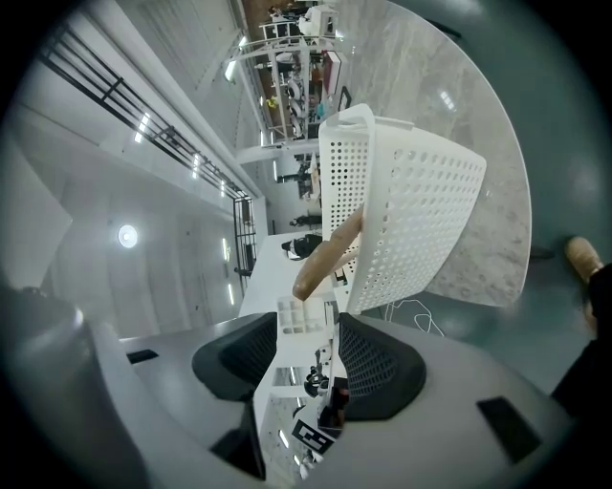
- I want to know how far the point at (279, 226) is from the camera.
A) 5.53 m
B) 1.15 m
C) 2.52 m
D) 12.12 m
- A
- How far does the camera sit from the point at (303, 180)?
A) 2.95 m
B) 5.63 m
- B
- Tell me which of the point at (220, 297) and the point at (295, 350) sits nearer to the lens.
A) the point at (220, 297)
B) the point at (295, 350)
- B
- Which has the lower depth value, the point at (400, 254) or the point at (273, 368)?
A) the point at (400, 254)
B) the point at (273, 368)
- A
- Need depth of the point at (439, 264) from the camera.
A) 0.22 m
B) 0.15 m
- A
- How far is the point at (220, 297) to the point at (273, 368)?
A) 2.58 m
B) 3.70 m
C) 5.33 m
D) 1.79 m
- B
